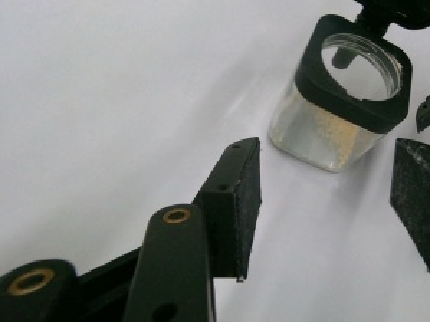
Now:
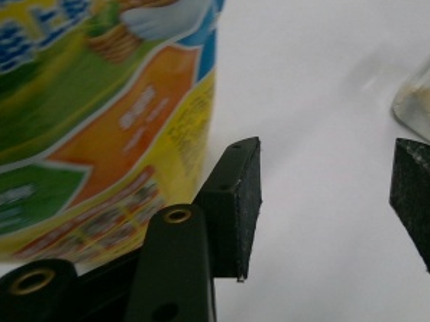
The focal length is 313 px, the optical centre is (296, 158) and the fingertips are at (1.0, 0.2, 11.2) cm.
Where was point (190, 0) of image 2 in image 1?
out of view
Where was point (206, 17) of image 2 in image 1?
out of view
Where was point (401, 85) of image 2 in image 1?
[278, 101]
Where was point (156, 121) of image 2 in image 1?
out of view
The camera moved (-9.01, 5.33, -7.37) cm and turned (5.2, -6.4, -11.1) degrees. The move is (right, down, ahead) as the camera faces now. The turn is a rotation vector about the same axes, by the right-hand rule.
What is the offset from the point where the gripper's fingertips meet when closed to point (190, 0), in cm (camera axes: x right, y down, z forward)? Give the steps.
Same point in image 1: out of view, so can't triangulate
Estimated depth ≈ 10.4 cm
Right of the camera = (x − centre x) × depth / focal length = (190 − 296) × 10.4 / 313 = -3.5 cm
Down from the camera = (y − centre y) × depth / focal length = (0 − 158) × 10.4 / 313 = -5.2 cm
From the fingertips = (right, down, depth) − fingertips = (-3.5, -5.2, 10.4) − (1.0, 0.2, 11.2) = (-4.5, -5.4, -0.8) cm
Would closing now pinch that exact spot? no
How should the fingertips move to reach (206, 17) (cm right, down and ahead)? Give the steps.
Same point in image 1: out of view, so can't triangulate
Estimated depth ≈ 11.7 cm
Right of the camera = (x − centre x) × depth / focal length = (206 − 296) × 11.7 / 313 = -3.4 cm
Down from the camera = (y − centre y) × depth / focal length = (17 − 158) × 11.7 / 313 = -5.3 cm
From the fingertips = (right, down, depth) − fingertips = (-3.4, -5.3, 11.7) − (1.0, 0.2, 11.2) = (-4.4, -5.5, 0.5) cm
Would closing now pinch that exact spot? no
